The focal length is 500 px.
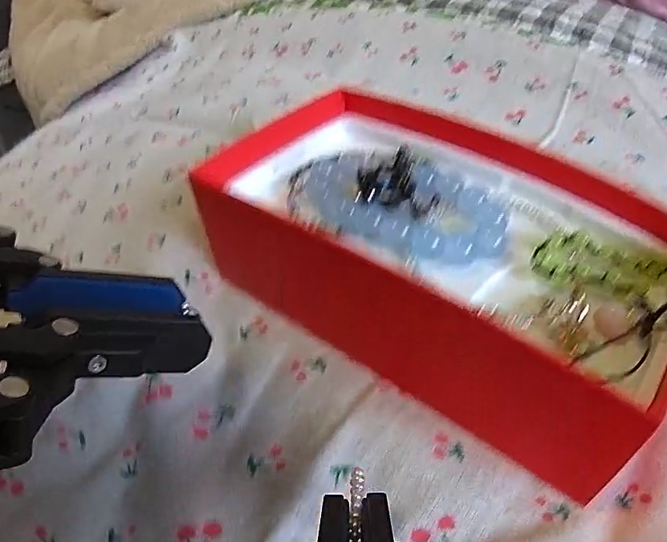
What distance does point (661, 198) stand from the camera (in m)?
0.217

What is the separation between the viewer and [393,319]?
0.477 ft

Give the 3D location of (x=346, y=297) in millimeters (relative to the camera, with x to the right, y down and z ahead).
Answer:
(4, 8, 157)

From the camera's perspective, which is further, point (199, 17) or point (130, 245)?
point (199, 17)

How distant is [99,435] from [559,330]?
6.55 inches

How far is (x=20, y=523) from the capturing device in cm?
13.8

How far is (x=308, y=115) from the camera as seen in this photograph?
220mm

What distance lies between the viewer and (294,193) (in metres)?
0.196

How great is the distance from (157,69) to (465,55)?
32.2cm

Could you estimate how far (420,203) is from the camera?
0.585 ft

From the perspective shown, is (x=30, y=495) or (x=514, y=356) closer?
(x=514, y=356)

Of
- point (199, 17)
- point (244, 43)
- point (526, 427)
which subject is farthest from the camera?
point (199, 17)

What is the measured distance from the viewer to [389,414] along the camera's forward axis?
0.521ft

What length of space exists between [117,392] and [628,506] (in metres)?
0.191

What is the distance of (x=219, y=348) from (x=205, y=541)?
0.254ft

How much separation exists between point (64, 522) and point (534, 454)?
0.162 meters

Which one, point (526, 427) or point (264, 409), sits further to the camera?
point (264, 409)

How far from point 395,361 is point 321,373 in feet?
0.101

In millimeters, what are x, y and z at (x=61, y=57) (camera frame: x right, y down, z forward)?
(-367, -315, 565)

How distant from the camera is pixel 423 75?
1.109ft

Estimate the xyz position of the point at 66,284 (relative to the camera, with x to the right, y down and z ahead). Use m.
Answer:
(-0.080, 0.000, 0.133)

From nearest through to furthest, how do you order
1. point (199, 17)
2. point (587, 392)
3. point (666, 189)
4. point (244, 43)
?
1. point (587, 392)
2. point (666, 189)
3. point (244, 43)
4. point (199, 17)

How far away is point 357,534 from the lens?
0.321 ft
